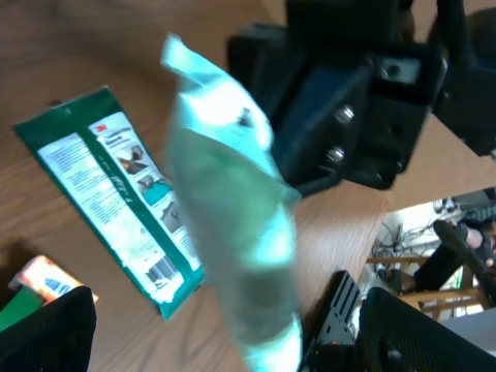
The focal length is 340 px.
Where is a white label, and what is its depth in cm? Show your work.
Position in the image: (68, 158)
Edge pixels: (56, 142), (172, 295)
Span in pixels = sqrt((172 - 56)^2 + (295 - 142)^2) = 192 px
Actual span ≈ 24.3 cm
Distance from the camera = focal length * actual span / span in pixels = 340 * 24.3 / 192 = 43.0 cm
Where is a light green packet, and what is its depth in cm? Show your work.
Position in the image: (82, 140)
Edge pixels: (58, 105), (197, 287)
Span in pixels = sqrt((197 - 58)^2 + (287 - 105)^2) = 229 px
Actual span ≈ 30.4 cm
Distance from the camera = focal length * actual span / span in pixels = 340 * 30.4 / 229 = 45.1 cm
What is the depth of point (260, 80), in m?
0.14
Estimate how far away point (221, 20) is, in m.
0.72
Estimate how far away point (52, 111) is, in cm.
42.5
